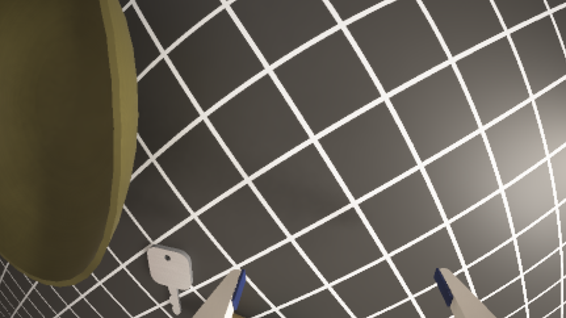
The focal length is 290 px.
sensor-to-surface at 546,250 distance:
15.2 centimetres.
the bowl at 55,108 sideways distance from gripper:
Left 15.7 centimetres.
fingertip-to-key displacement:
Left 9.5 centimetres / down 2.3 centimetres / forward 2.6 centimetres.
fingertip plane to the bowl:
2.8 centimetres.
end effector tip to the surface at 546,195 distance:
13.0 centimetres.
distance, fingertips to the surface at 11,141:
21.0 centimetres.
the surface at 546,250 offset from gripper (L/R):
Right 14.2 centimetres.
